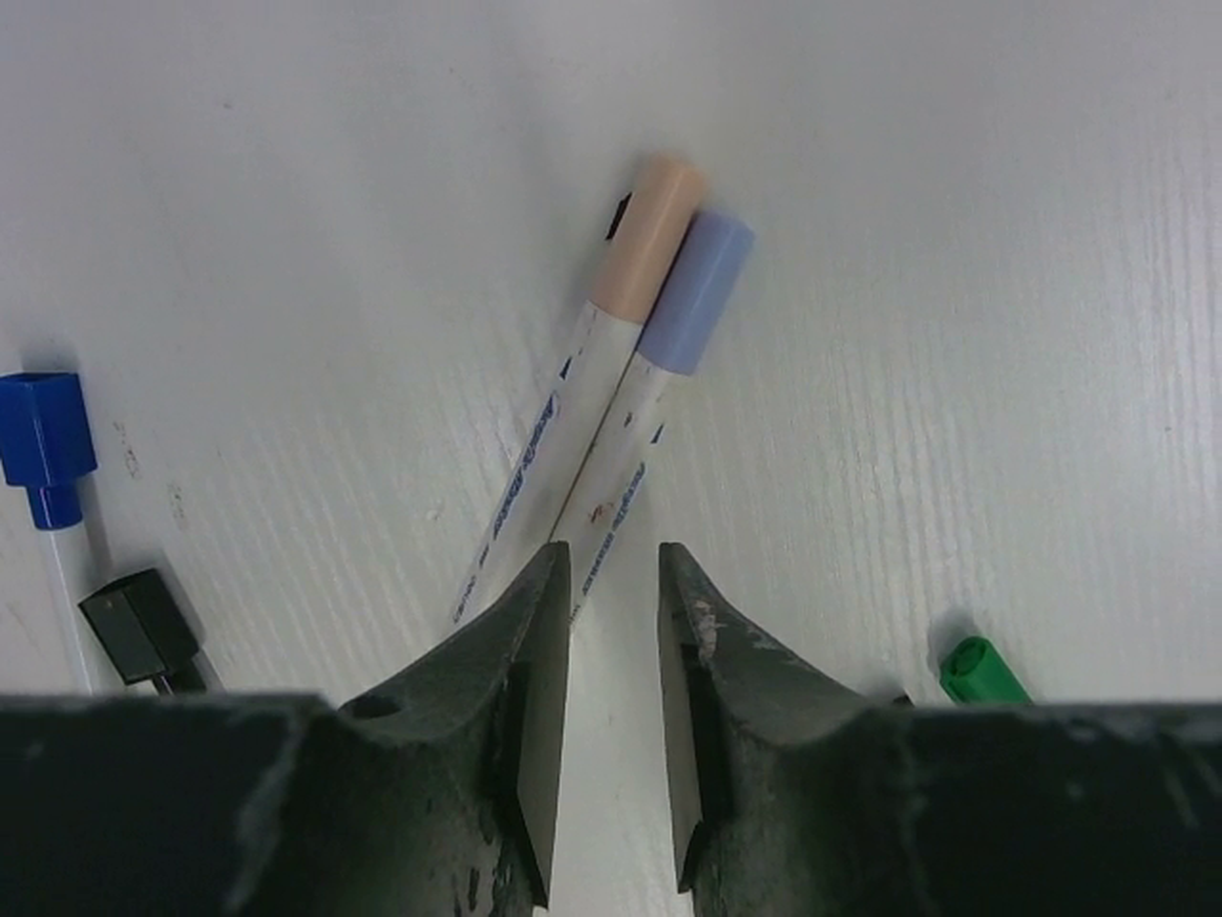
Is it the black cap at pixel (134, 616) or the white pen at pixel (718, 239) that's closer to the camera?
The white pen is closer.
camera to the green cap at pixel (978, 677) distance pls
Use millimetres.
Maybe 160 millimetres.
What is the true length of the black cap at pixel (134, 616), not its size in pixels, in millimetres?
About 24 millimetres.
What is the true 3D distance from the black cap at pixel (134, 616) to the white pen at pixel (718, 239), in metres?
About 0.150 metres.
